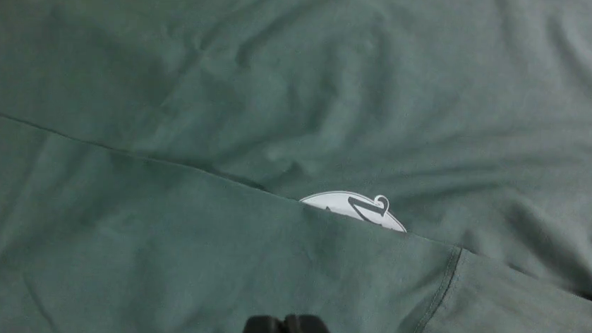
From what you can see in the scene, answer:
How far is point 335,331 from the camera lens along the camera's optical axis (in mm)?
330

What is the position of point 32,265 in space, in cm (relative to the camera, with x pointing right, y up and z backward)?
(-14.3, -5.4, -34.0)

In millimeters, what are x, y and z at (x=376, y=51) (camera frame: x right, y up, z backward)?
(49, 70, -397)

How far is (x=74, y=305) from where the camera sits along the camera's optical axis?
33.2 cm

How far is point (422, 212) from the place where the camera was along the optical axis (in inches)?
14.02

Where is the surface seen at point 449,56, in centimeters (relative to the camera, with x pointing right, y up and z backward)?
(9.2, 6.6, -39.5)

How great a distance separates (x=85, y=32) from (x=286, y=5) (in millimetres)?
127

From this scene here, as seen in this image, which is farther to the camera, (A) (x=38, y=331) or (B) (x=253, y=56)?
(B) (x=253, y=56)

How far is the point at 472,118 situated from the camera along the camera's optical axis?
1.244 ft

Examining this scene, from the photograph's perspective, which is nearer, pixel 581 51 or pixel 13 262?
pixel 13 262

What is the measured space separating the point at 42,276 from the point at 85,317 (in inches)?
1.32

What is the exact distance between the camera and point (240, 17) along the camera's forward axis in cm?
40.6

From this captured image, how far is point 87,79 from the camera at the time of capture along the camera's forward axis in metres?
0.386

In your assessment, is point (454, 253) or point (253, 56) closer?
point (454, 253)

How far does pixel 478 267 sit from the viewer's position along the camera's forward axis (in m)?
0.342

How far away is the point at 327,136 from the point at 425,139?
56 millimetres

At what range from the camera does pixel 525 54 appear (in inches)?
15.59

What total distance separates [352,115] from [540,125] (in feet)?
0.350

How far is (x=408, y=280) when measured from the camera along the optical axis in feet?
1.117

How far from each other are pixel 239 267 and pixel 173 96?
113 millimetres

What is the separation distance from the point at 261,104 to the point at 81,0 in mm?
139
